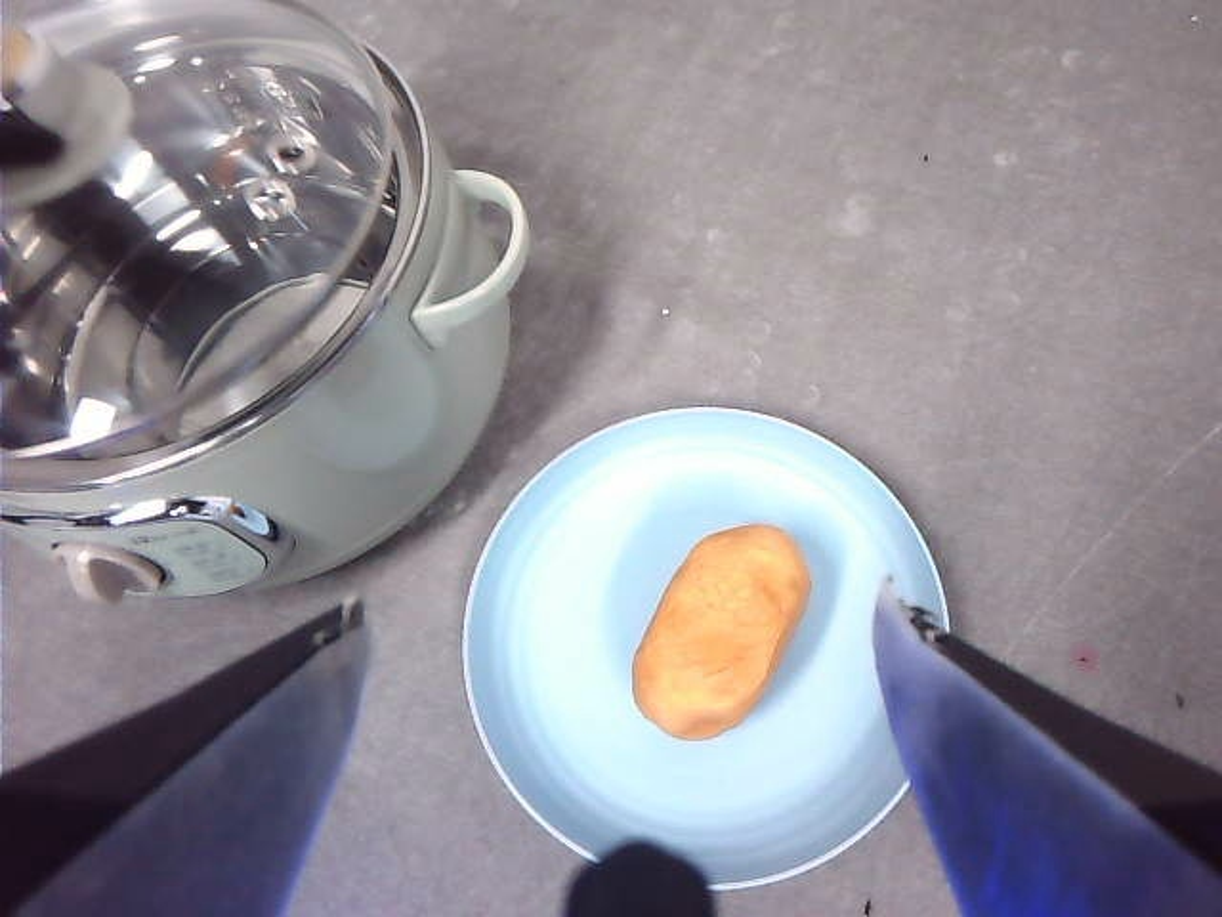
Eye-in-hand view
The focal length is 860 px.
(1) Which direction, right or left, would a robot push the lid to get it to the light-blue plate seen at [760, 801]?
a: right
b: left
Solution: a
(2) On the screen, to get to the potato, which vertical direction does the light-blue plate seen at [760, 801] need to take?
a: down
b: up
Solution: b
(3) quick one: does the potato move right or left to get to the lid?
a: left
b: right
Solution: a
